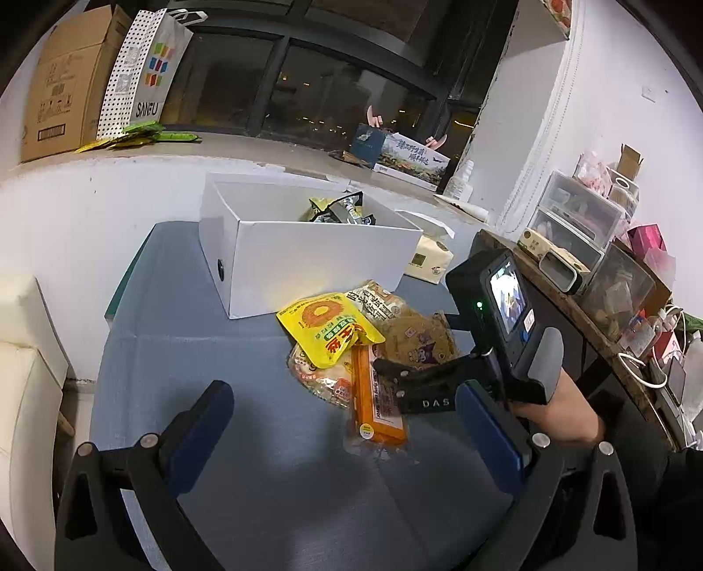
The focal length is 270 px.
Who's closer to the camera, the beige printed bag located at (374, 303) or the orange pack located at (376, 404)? Pretty sure it's the orange pack.
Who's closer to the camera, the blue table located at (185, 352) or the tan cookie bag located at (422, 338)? Pretty sure it's the blue table.
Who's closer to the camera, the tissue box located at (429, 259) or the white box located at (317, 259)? Pretty sure it's the white box.
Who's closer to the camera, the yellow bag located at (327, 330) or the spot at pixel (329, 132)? Pretty sure it's the yellow bag located at (327, 330).
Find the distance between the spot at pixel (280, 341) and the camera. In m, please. Approximately 0.288 m.
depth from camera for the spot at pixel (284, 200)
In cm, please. 44.3 cm.
